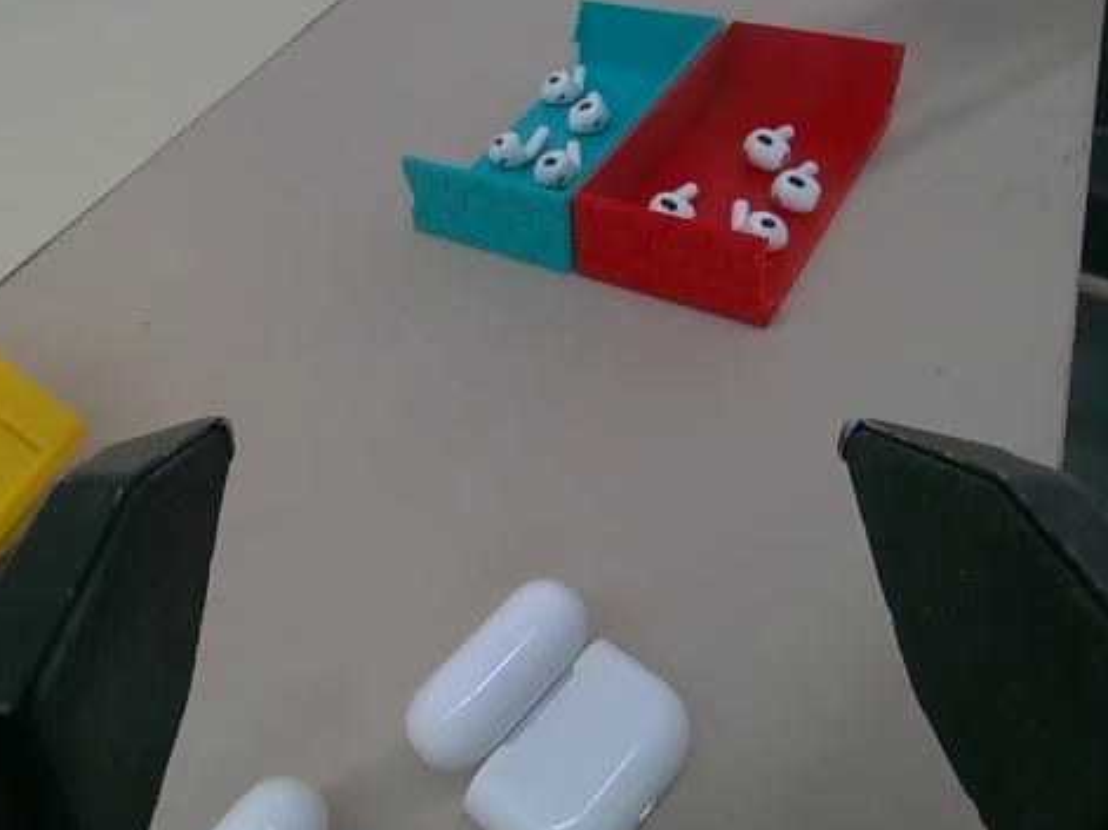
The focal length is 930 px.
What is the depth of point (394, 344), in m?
0.297
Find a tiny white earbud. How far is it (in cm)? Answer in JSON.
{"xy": [768, 146], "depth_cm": 32.5}
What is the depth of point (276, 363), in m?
0.298
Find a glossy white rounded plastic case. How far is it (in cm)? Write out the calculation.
Position in the image: (495, 675)
Opposite edges: (419, 755), (577, 597)
Size in pixels = √((577 − 419)² + (755 − 597)²) = 223 px
Real size ≈ 4.7 cm
Distance from the camera = focal length × real size / size in pixels = 930 × 4.7 / 223 = 19.6 cm
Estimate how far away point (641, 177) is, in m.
0.329
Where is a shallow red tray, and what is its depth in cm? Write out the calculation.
Position in the image: (819, 83)
Opposite edges: (655, 109), (833, 214)
Size in pixels = √((833 − 655)² + (214 − 109)²) = 207 px
Real size ≈ 7.5 cm
Distance from the camera = focal length × real size / size in pixels = 930 × 7.5 / 207 = 33.7 cm
